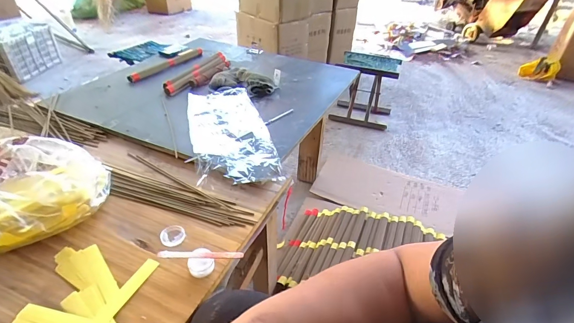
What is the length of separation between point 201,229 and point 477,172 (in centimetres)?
125.9

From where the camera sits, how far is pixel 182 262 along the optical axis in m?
0.486

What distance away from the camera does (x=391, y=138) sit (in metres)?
1.574

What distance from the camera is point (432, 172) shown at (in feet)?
4.471

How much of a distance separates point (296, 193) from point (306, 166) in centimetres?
11.3

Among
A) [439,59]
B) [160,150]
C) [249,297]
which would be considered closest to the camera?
[249,297]

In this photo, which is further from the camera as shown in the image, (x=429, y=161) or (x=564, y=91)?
(x=564, y=91)

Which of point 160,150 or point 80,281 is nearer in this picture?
point 80,281

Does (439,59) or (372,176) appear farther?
(439,59)

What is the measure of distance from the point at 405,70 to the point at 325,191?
4.449ft

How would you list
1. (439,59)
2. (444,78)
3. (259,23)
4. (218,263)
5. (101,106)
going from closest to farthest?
(218,263)
(101,106)
(259,23)
(444,78)
(439,59)

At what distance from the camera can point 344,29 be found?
2215 millimetres

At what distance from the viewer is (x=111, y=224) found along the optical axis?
1.784 feet

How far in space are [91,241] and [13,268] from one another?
3.93 inches

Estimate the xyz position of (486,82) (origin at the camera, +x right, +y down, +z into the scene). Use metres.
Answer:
(1.327, -0.527, 2.157)

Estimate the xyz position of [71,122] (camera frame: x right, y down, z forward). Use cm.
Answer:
(-51.8, -9.3, 77.9)

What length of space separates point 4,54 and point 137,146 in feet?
5.822

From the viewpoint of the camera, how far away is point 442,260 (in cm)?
27.0

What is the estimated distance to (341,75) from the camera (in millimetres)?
1062

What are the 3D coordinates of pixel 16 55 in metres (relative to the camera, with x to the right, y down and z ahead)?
(-1.574, -0.618, 1.888)

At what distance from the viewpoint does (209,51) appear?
123.1cm

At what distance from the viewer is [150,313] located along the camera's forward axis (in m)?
0.426

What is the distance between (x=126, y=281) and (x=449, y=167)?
1323mm
